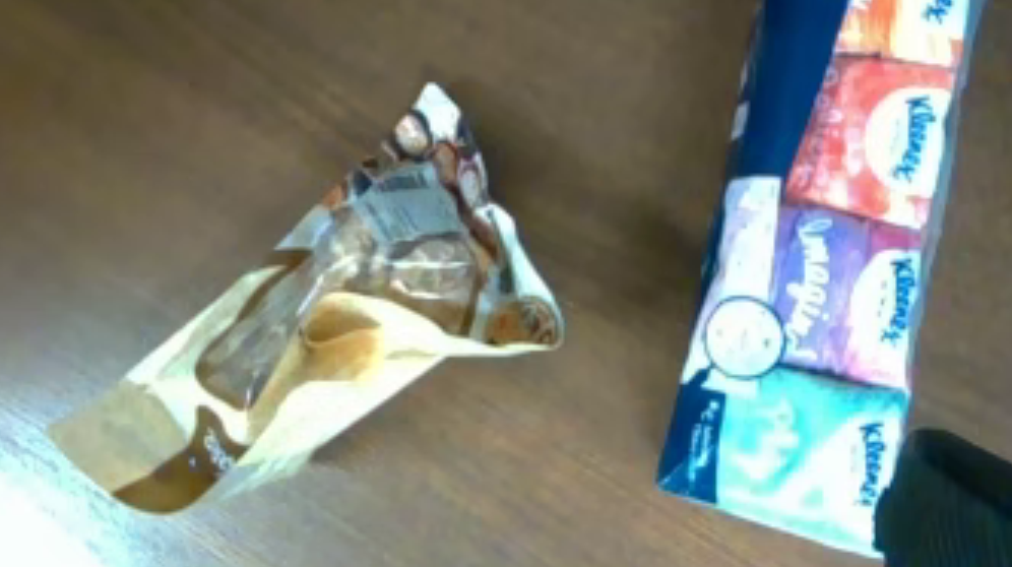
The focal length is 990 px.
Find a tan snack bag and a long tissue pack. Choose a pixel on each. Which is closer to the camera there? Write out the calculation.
Tan snack bag: pixel (400, 285), depth ≈ 38.0 cm
Long tissue pack: pixel (787, 428), depth ≈ 31.9 cm
Depths: 31.9 < 38.0
Answer: long tissue pack
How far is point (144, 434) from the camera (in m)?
0.41
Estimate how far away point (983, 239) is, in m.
0.36
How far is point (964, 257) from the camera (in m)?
0.36
